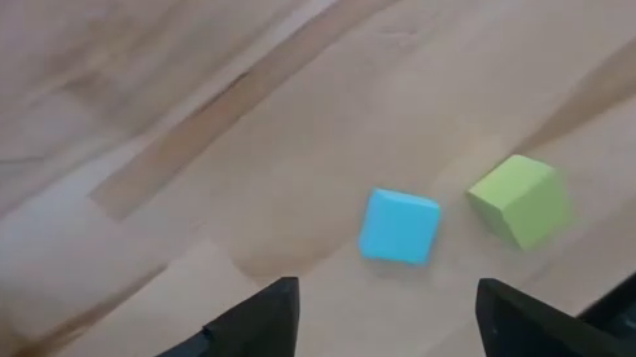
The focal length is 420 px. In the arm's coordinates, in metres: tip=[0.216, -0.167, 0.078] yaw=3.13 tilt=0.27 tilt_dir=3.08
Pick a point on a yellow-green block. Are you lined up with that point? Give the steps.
Yellow-green block: pixel (520, 199)
Going straight down, the gripper lands at: (326, 199)
Offset right in the image ≈ 0.079 m
Offset up in the image ≈ 0.002 m
Image right, in the arm's axes = (cos(yaw), sin(yaw)) = (cos(3.13), sin(3.13)) = (-1.000, 0.012)
Image up, in the arm's axes = (-sin(yaw), cos(yaw)) = (-0.012, -1.000)
Move = offset right · image right + offset up · image up = 0.079 · (-1.000, 0.012) + 0.002 · (-0.012, -1.000) = (-0.079, -0.001) m
Goal = tip + move = (0.216, -0.167) + (-0.079, -0.001) = (0.137, -0.168) m
Distance to move = √((-0.079)² + (-0.001)²) = 0.079 m
Lined up (within 0.02 m)? 0.079 ≥ 0.02, so no
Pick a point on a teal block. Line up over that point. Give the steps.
Teal block: pixel (400, 225)
Going straight down, the gripper lands at: (326, 199)
Offset right in the image ≈ 0.033 m
Offset up in the image ≈ -0.014 m
Image right, in the arm's axes = (cos(yaw), sin(yaw)) = (cos(3.13), sin(3.13)) = (-1.000, 0.012)
Image up, in the arm's axes = (-sin(yaw), cos(yaw)) = (-0.012, -1.000)
Move = offset right · image right + offset up · image up = 0.033 · (-1.000, 0.012) + (-0.014) · (-0.012, -1.000) = (-0.033, 0.014) m
Goal = tip + move = (0.216, -0.167) + (-0.033, 0.014) = (0.183, -0.153) m
Distance to move = √((-0.033)² + 0.014²) = 0.036 m
Lined up before the move (within 0.02 m)? 0.036 ≥ 0.02, so no
